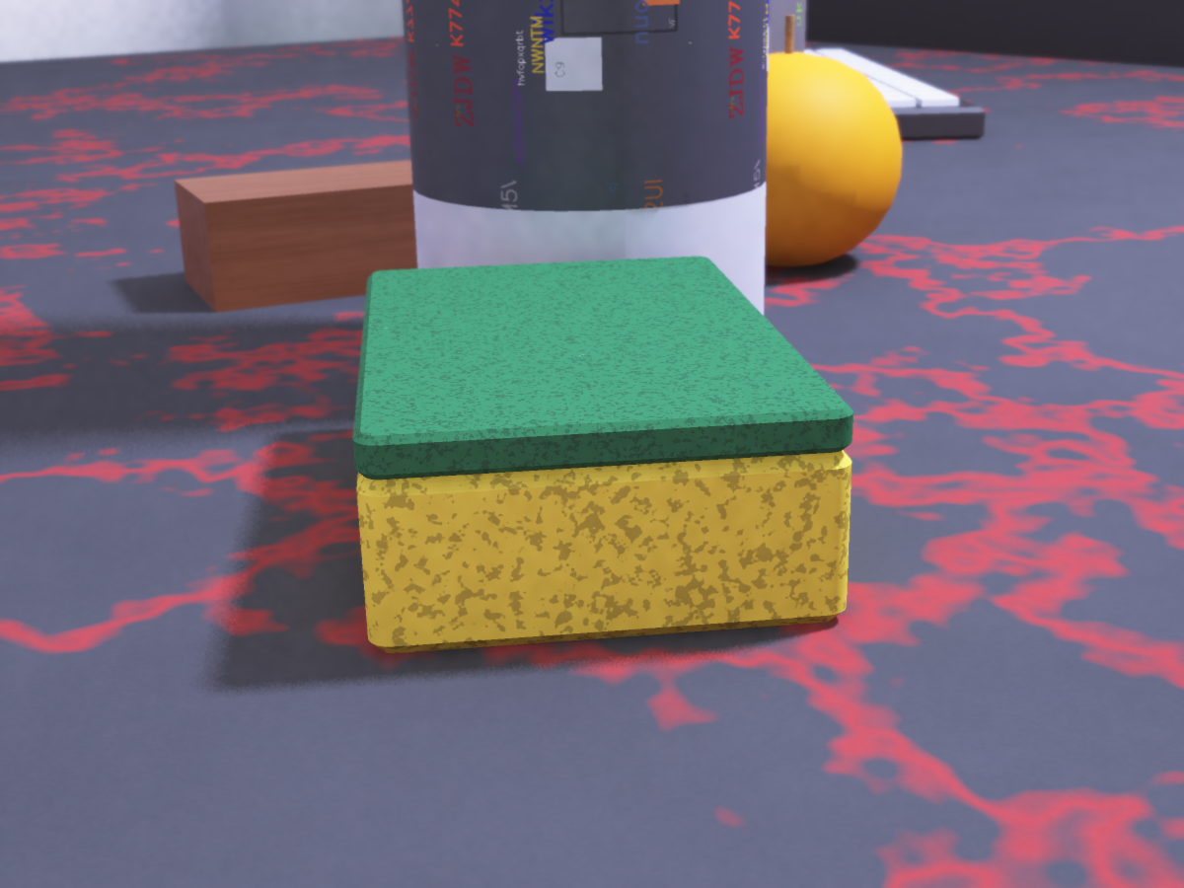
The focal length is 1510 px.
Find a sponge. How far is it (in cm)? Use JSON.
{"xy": [590, 458], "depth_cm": 19.5}
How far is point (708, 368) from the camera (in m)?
0.218
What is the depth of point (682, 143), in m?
0.291
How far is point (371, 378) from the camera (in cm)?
21.6
